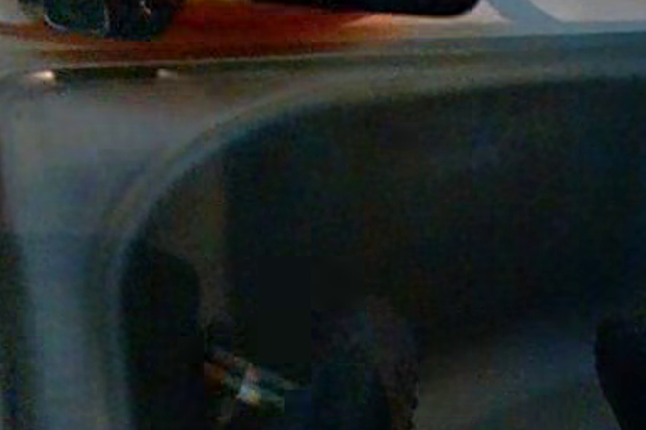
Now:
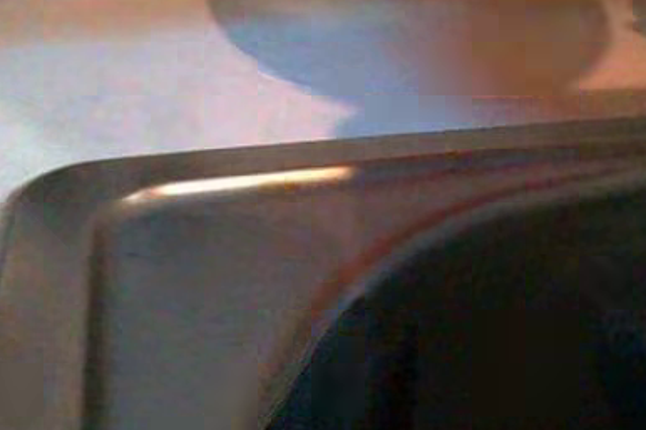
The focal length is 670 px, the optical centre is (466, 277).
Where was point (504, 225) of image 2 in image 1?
[333, 113]
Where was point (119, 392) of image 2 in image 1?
[16, 191]
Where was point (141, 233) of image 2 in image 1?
[22, 104]
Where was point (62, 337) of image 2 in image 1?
out of view
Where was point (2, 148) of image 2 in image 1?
out of view
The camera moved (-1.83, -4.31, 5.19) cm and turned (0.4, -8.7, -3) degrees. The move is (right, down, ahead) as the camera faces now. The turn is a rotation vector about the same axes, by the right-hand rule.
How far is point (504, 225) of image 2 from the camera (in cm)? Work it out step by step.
Same point in image 1: (333, 113)
Lens distortion: small
Corrected for the turn = (333, 113) rotated by (-0.4, 8.7, 3) degrees = (445, 117)
Disparity in y = 117 − 225 = -108 px
Pixels from centre = 117 − 277 = -160 px
Depth = (focal length × move down − pixels from centre × move ahead) ÷ disparity = (670 × (-4.31) − (-160) × 5.19) ÷ (-108) = (-2887.7 − (-830.4)) ÷ (-108) = -2057.3 ÷ (-108) = 19.0 cm
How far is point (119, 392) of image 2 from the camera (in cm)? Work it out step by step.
Same point in image 1: (16, 191)
Lens distortion: small
Corrected for the turn = (16, 191) rotated by (-0.4, 8.7, 3) degrees = (156, 184)
Disparity in y = 184 − 392 = -208 px
Pixels from centre = 184 − 277 = -93 px
Depth = (focal length × move down − pixels from centre × move ahead) ÷ disparity = (670 × (-4.31) − (-93) × 5.19) ÷ (-208) = (-2887.7 − (-482.67)) ÷ (-208) = -2405.03 ÷ (-208) = 11.6 cm
